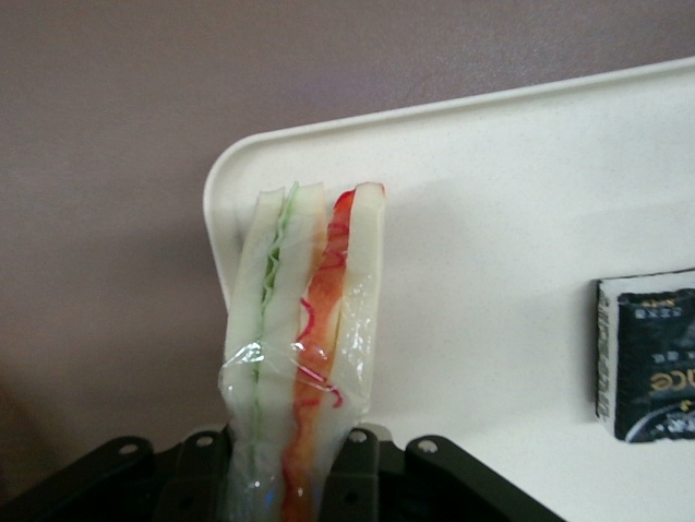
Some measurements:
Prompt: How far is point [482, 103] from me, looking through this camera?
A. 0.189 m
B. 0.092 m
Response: A. 0.189 m

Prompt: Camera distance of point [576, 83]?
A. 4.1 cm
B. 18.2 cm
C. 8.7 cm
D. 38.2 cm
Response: B. 18.2 cm

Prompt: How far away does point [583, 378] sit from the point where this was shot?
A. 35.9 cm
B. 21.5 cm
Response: B. 21.5 cm

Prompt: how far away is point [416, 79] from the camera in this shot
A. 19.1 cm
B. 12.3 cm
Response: A. 19.1 cm

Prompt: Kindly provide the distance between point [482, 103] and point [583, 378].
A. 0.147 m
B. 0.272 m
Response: A. 0.147 m

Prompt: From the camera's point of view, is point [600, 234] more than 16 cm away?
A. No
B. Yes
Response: B. Yes

